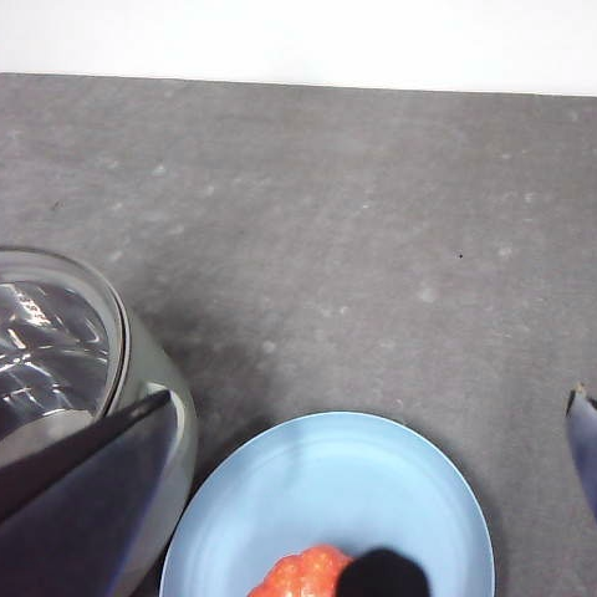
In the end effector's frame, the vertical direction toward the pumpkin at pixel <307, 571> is down.
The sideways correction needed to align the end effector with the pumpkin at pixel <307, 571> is 0.035 metres left.
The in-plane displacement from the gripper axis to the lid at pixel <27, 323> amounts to 0.239 metres left and 0.087 metres down.
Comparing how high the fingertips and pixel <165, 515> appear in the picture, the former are higher.
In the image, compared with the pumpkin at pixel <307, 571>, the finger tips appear higher.
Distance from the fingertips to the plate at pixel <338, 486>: 0.279 metres.
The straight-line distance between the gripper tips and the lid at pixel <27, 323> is 0.352 metres.
